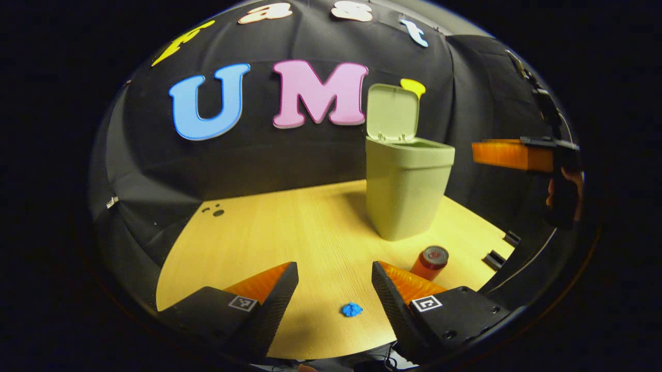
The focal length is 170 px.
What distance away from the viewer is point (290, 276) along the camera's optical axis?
12.0 centimetres

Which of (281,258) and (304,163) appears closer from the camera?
(281,258)

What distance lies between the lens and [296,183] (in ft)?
2.34

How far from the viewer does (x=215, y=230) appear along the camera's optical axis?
0.48 m

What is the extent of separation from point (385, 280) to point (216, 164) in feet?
2.29

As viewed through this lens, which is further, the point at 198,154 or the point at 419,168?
the point at 198,154

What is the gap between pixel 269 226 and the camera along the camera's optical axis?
52.0cm

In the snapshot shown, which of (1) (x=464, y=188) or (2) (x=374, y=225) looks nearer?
(2) (x=374, y=225)

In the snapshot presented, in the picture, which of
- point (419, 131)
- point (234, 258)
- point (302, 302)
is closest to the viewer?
point (302, 302)

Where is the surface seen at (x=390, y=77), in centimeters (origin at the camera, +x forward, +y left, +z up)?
(48.5, -24.3, 51.9)

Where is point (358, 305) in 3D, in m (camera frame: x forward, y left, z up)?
(0.253, -0.056, -0.261)

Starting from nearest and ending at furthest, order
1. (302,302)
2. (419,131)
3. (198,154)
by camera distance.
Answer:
(302,302) → (198,154) → (419,131)

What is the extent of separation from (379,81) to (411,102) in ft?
0.62

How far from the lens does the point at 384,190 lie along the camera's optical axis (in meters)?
0.41

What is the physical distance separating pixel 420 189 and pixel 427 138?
54.5 centimetres

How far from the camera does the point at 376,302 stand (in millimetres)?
252

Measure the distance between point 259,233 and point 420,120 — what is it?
0.86m

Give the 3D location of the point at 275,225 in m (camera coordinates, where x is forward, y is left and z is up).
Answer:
(0.528, 0.185, -0.132)

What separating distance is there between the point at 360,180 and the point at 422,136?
41.7 cm

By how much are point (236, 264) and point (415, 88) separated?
98.5cm

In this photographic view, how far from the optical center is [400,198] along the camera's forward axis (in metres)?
0.36

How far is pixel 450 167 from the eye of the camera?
13.25 inches

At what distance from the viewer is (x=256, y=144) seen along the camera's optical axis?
0.55 metres
